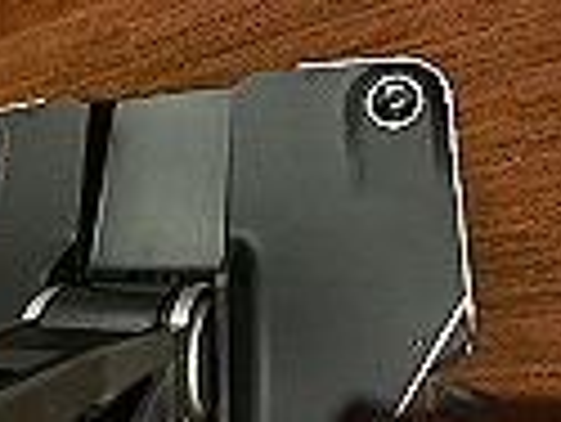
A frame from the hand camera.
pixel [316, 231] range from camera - 0.41 m
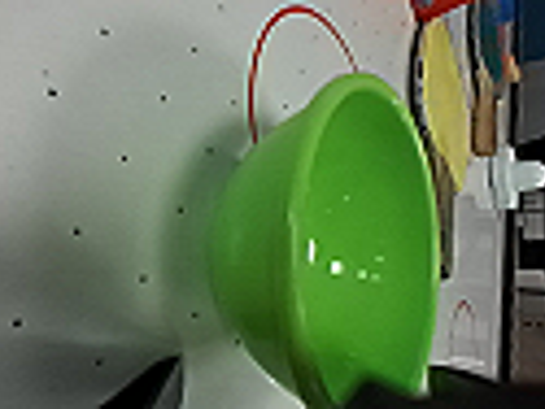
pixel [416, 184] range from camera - 0.17 m
